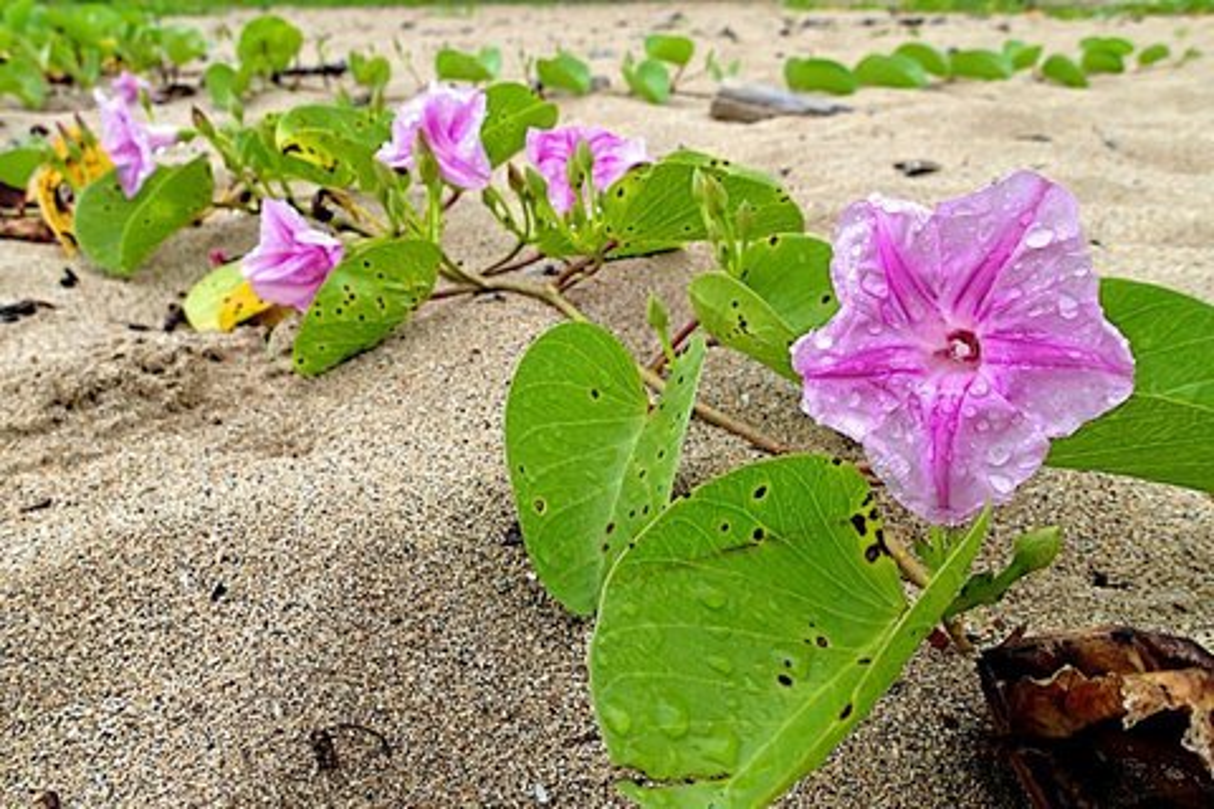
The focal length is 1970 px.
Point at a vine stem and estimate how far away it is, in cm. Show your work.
Location: (924, 582)
Opposite edges: (886, 532), (972, 653)
Span in pixels = sqrt((972 - 886)^2 + (653 - 532)^2) = 148 px
Actual span ≈ 3.1 cm
Distance from the camera = focal length * actual span / span in pixels = 1970 * 3.1 / 148 = 41.3 cm
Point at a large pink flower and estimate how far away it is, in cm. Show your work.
Location: (962, 342)
Opposite edges: (891, 491), (1043, 178)
Span in pixels = sqrt((1043 - 891)^2 + (491 - 178)^2) = 348 px
Actual span ≈ 6.3 cm
Distance from the camera = focal length * actual span / span in pixels = 1970 * 6.3 / 348 = 35.7 cm
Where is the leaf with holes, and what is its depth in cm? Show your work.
Location: (590, 453)
Opposite edges: (567, 605), (608, 332)
Span in pixels = sqrt((608 - 567)^2 + (605 - 332)^2) = 276 px
Actual span ≈ 5.7 cm
Distance from the camera = focal length * actual span / span in pixels = 1970 * 5.7 / 276 = 40.7 cm
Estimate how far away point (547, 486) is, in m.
0.404
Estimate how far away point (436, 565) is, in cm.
43.2
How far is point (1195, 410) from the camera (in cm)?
35.9
